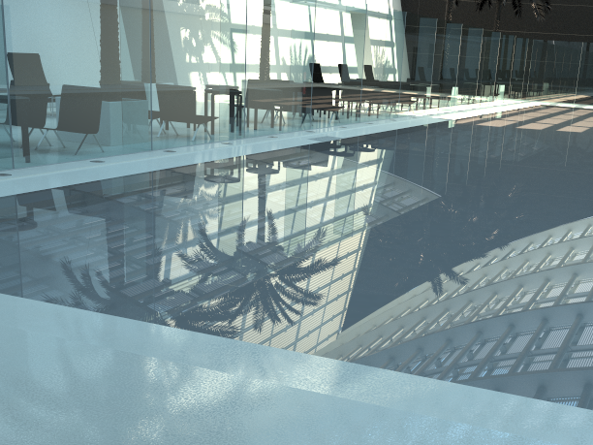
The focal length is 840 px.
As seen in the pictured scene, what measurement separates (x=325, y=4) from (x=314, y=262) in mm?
12147

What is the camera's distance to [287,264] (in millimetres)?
6694

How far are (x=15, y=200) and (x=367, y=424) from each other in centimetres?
610

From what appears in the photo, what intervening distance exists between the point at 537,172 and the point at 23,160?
25.1 feet

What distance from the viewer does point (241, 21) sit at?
15.0 m

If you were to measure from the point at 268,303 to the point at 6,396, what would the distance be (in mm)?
2110

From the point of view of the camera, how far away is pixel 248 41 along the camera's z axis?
15.3 m

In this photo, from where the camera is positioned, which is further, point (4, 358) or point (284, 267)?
point (284, 267)

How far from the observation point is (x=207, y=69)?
46.5 feet

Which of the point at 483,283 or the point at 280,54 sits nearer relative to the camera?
the point at 483,283

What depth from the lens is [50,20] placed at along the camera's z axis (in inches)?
427

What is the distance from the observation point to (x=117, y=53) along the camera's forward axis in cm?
1205

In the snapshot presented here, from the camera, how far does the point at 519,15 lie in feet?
132

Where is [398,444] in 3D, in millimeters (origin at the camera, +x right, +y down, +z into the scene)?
(430, 933, 3466)

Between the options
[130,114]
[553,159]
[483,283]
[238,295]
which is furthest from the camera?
[553,159]

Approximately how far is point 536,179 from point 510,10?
98.5 feet

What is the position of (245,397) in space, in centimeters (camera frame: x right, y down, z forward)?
(-24, 82, 390)

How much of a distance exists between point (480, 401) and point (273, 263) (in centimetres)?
292

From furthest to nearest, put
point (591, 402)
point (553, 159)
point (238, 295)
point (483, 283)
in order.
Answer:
point (553, 159)
point (483, 283)
point (238, 295)
point (591, 402)

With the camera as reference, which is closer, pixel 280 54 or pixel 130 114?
pixel 130 114

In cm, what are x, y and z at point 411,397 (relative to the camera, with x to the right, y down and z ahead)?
(56, 85, 406)

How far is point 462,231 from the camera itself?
27.5 ft

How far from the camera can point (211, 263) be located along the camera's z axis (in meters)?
6.61
